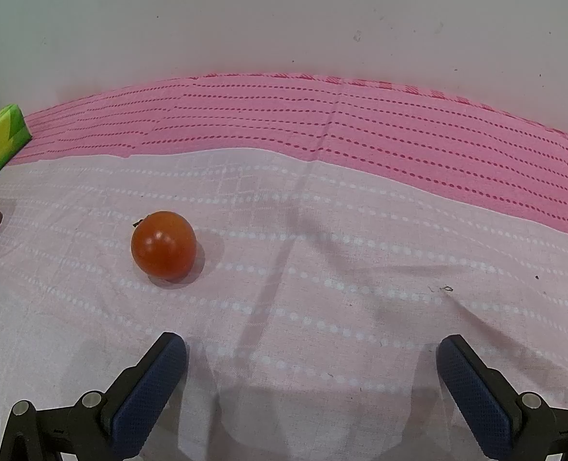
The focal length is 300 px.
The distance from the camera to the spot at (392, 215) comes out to 14 cm.
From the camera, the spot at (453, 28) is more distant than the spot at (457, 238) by 6 cm.
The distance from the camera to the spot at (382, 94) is 24 cm.
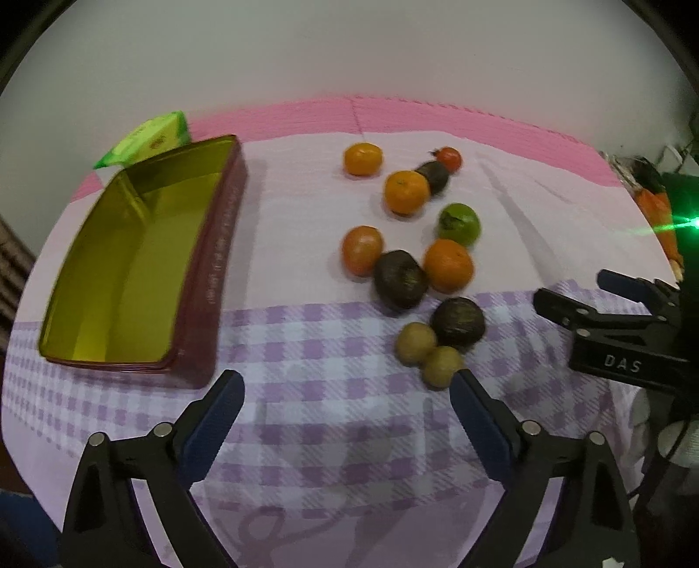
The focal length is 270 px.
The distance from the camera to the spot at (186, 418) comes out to 7 cm.
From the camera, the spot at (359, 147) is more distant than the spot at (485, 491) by 11 cm.
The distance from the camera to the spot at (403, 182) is 20 cm.
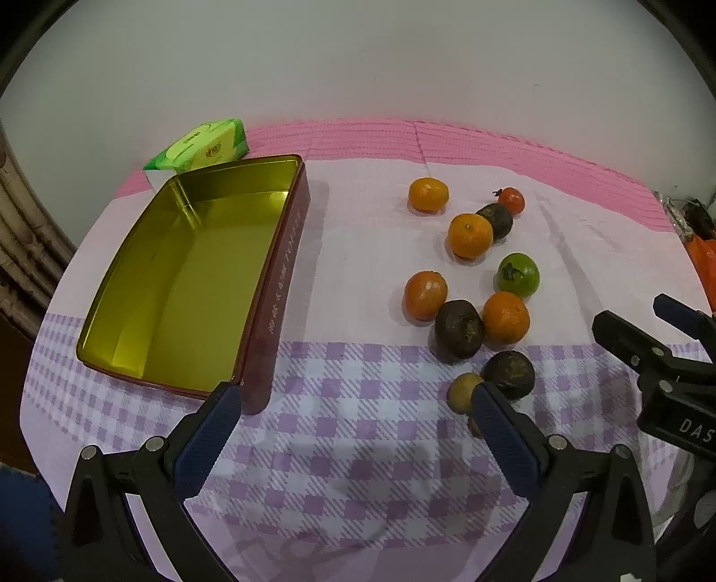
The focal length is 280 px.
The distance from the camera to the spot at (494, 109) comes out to 34 cm.
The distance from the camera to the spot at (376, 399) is 17 cm.
